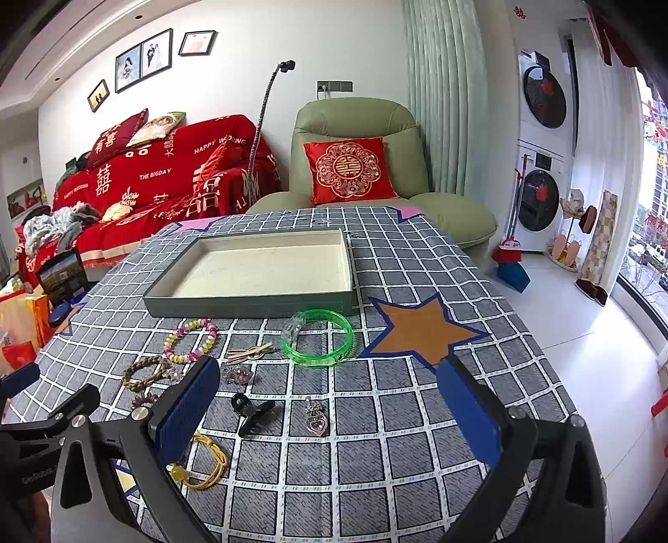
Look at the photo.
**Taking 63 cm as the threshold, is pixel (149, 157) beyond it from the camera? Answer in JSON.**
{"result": true}

